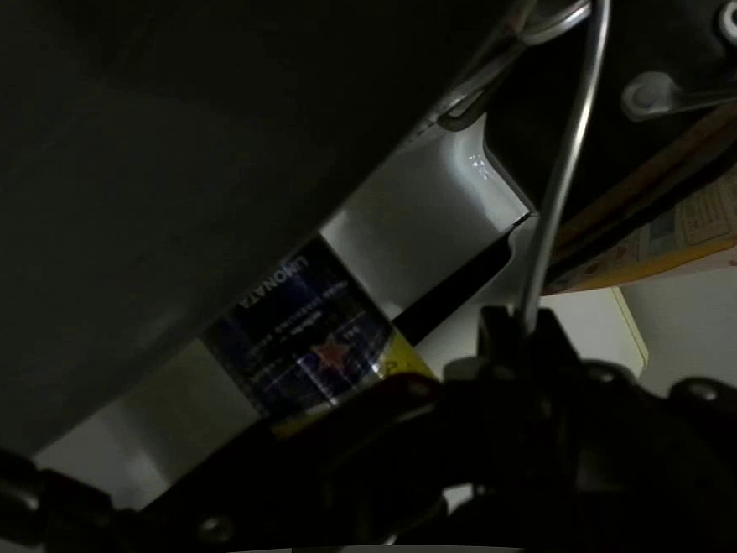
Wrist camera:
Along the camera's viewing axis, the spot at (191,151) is 12.2 centimetres out.
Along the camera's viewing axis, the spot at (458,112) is 36.9 centimetres out.
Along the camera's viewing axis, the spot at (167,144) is 12.0 centimetres out.
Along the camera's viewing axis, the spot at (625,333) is 53.2 centimetres out.
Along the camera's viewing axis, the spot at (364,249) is 41.4 centimetres out.
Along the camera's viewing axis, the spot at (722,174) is 27.2 centimetres out.
